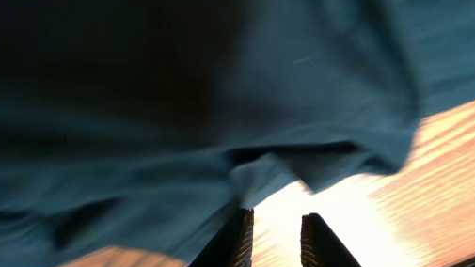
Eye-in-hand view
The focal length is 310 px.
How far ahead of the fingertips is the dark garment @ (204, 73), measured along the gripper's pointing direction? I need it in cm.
roughly 5.7cm

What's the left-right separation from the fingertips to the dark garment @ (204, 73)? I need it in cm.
left by 3.2cm

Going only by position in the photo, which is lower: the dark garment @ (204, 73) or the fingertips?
the fingertips

